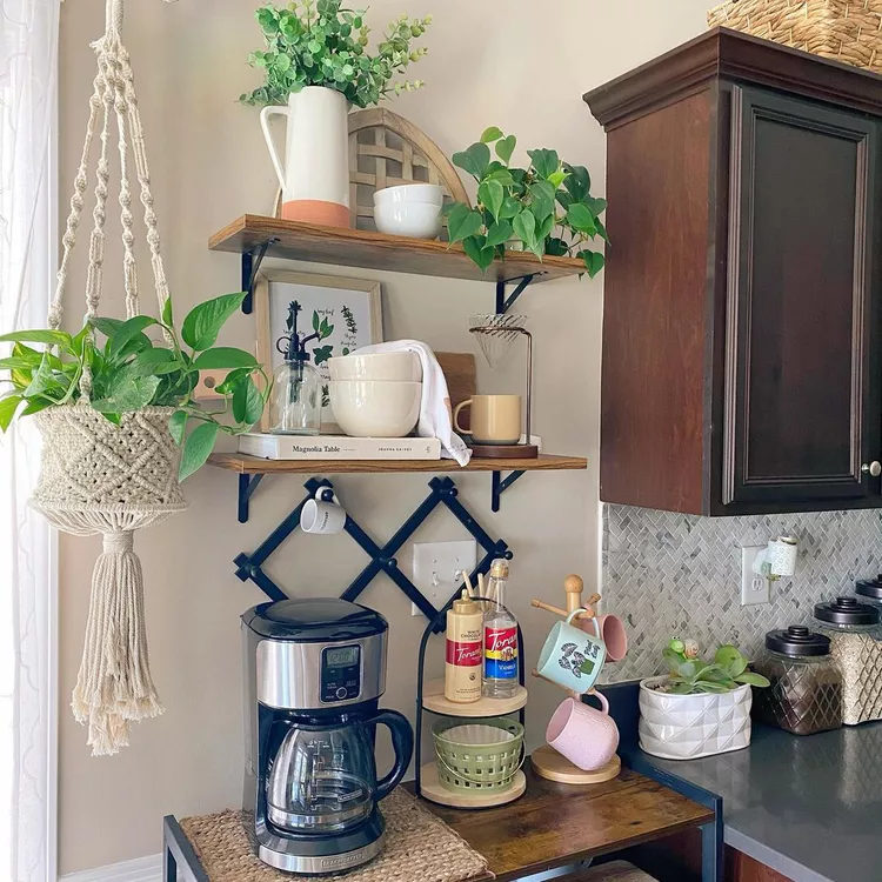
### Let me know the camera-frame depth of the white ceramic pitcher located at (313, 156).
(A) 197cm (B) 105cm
A

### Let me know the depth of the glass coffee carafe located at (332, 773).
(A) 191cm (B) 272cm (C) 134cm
A

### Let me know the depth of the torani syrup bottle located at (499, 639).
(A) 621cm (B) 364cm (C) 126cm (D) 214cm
D

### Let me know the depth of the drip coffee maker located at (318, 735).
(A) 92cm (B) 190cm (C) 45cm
B

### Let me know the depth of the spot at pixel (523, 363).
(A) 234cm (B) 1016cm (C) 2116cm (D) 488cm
A

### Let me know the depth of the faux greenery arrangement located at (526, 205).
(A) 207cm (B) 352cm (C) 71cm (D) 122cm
A

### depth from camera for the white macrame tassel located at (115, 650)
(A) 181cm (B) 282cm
A

